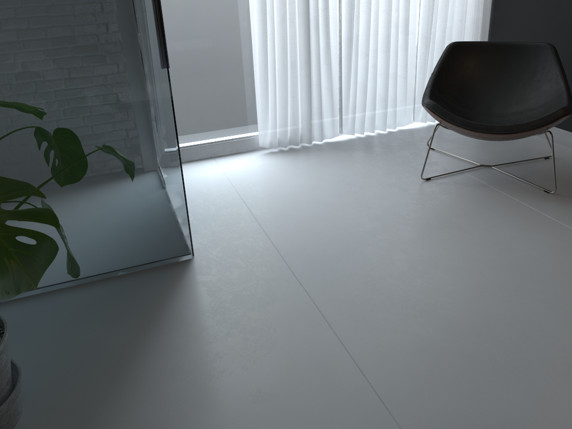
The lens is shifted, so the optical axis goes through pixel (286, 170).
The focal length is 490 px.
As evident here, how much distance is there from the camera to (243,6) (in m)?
3.12

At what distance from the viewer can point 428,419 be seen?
1358mm

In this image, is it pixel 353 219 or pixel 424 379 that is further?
pixel 353 219

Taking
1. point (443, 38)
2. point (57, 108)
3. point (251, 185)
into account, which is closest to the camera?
point (57, 108)

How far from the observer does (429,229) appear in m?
2.32

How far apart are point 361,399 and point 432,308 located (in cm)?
50

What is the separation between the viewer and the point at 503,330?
1.67 meters

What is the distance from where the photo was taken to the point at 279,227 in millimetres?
2400

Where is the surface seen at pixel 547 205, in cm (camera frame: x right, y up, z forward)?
(131, -18, 248)

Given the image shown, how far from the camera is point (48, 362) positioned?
1.63m

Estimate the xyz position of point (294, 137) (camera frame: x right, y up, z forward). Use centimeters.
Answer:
(6, 23, 342)

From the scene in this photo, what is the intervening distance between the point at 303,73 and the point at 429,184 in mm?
1129

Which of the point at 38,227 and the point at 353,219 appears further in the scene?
the point at 353,219

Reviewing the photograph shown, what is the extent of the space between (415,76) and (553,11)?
0.95 metres

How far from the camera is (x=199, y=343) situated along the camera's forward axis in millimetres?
1678

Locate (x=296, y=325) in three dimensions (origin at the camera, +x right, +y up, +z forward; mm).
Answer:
(38, -547, 1737)

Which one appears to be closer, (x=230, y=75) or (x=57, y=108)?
(x=57, y=108)

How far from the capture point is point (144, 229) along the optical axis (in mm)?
2059

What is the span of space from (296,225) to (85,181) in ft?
3.26

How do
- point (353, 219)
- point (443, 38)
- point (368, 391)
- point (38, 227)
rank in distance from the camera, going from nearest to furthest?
point (368, 391)
point (38, 227)
point (353, 219)
point (443, 38)

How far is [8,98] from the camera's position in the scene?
171cm

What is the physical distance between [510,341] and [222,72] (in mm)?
2310

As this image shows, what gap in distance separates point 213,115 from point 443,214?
164 cm
